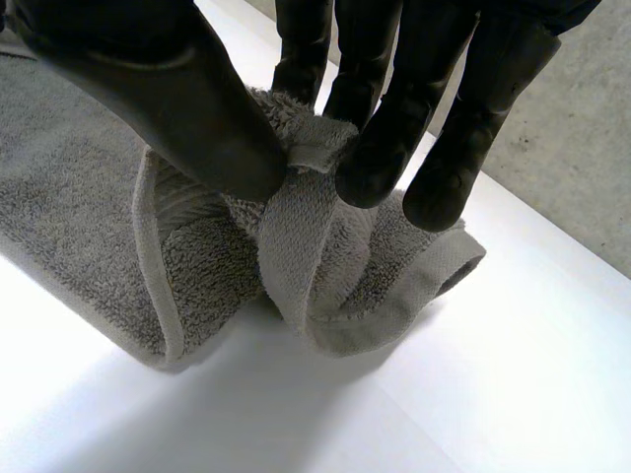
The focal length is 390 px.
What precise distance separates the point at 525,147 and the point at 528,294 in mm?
335

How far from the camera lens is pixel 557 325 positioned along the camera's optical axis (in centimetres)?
35.4

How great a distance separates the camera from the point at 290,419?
0.175 meters

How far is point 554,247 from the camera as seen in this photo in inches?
20.89

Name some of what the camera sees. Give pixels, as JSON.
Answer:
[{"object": "loose roll", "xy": [394, 286]}, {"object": "towel", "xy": [315, 148]}]

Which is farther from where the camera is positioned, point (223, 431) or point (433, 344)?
point (433, 344)

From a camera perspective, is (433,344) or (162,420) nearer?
(162,420)

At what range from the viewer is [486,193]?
0.576 meters

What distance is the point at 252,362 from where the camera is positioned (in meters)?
0.186

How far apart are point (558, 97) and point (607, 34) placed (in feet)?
0.297

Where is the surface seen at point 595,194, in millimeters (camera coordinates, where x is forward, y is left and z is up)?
(579, -428, 58)

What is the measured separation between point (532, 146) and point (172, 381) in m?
0.640

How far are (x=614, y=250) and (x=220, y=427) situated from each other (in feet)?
2.149

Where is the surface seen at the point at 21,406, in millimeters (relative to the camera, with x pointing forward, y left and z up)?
(140, 106, -63)

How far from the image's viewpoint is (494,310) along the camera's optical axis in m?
0.325

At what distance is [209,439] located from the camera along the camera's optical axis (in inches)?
6.09

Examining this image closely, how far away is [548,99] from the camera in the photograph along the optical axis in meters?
0.584

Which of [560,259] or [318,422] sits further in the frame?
[560,259]
